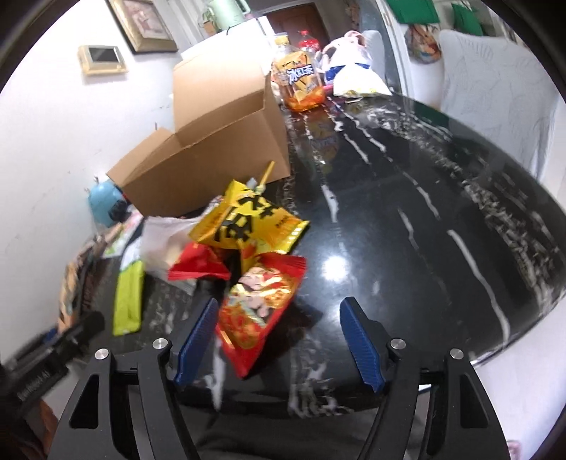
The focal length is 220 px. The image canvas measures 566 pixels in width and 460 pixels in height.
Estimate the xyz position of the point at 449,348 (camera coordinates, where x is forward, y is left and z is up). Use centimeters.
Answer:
(8.2, -9.4, -5.9)

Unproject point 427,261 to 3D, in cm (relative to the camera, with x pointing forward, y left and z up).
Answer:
(12.1, -10.0, -1.4)

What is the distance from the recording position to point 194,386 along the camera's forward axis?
120 mm

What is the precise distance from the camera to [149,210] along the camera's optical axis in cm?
28.2

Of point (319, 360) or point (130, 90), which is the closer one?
point (319, 360)

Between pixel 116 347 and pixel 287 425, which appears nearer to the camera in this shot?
pixel 287 425

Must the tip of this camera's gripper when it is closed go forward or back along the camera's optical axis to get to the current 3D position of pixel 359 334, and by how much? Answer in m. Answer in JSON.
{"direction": "back", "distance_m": 0.047}

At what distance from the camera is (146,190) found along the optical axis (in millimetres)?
253

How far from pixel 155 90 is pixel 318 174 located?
955 mm

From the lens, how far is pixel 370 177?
200 millimetres

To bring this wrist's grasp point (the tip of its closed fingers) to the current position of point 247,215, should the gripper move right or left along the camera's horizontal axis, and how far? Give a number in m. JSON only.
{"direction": "left", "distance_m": 0.023}

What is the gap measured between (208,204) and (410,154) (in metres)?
0.263

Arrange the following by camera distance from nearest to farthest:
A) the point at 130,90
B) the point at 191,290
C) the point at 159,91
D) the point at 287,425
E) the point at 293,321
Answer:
the point at 287,425 → the point at 293,321 → the point at 191,290 → the point at 130,90 → the point at 159,91

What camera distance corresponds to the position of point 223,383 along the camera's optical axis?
4.60 inches

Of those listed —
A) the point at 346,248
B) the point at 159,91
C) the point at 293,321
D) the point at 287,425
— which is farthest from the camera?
the point at 159,91

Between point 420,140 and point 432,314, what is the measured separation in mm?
229

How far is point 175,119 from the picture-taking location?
40.7 cm

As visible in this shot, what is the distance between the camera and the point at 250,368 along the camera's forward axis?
11.9 cm

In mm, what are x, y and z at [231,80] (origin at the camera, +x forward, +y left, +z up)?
(366, 100, 345)

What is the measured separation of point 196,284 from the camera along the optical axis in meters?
0.186

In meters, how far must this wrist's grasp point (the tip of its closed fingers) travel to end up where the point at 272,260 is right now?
0.026

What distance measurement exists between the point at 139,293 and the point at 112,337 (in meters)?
0.070

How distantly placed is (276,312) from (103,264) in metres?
0.381

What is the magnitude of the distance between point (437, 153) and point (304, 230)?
18.7cm

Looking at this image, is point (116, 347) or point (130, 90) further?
point (130, 90)

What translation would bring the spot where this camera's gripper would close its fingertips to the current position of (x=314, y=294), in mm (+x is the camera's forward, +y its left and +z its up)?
(11, -23, 1)

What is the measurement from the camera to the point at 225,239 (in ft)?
0.495
